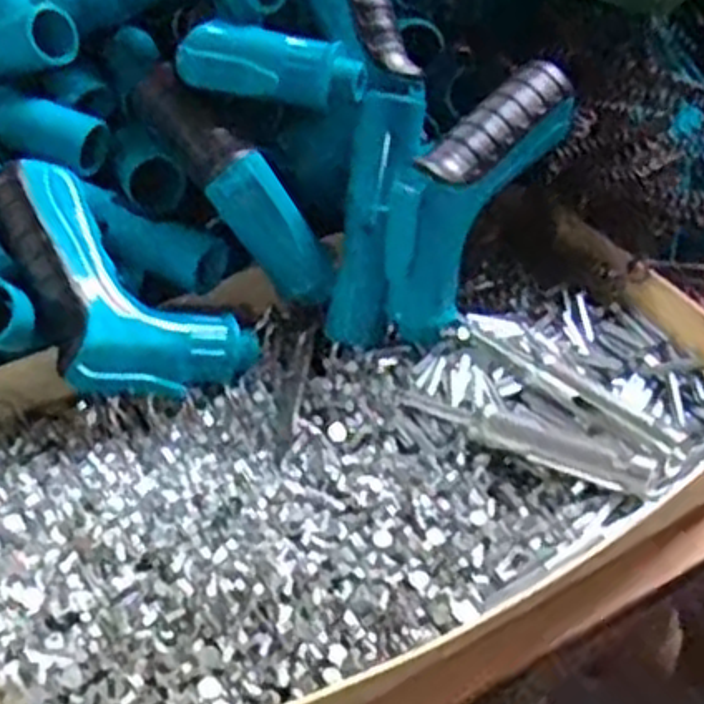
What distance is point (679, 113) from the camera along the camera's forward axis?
53.3 centimetres

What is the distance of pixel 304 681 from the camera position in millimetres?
358

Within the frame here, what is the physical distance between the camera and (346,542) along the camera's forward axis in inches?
15.89

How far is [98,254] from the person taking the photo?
1.563 ft

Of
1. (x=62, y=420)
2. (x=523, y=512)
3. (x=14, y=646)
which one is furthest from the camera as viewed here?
(x=62, y=420)

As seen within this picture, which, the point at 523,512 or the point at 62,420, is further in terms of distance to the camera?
the point at 62,420

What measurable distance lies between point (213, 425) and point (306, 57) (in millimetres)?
174

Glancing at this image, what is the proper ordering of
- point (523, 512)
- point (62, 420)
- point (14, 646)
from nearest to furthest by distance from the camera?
point (14, 646), point (523, 512), point (62, 420)

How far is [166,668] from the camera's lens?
1.182 feet

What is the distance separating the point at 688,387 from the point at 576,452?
73 millimetres

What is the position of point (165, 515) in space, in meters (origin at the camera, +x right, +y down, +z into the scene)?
(-0.071, 0.062, 0.408)

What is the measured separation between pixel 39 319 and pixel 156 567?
0.459 feet

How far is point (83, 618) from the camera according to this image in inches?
14.89

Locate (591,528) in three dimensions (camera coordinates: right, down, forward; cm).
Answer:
(9.2, 6.7, 40.1)

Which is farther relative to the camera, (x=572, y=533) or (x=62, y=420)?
(x=62, y=420)

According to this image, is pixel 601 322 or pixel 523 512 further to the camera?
pixel 601 322

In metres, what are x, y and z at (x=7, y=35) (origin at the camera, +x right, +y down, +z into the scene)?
(-0.182, -0.168, 0.547)

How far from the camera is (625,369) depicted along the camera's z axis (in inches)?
18.81

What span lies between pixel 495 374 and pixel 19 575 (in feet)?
0.704

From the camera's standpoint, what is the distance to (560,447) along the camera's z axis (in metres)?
0.427

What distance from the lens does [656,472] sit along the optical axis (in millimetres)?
413

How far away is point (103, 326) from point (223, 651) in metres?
0.164

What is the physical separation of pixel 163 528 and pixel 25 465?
96 mm
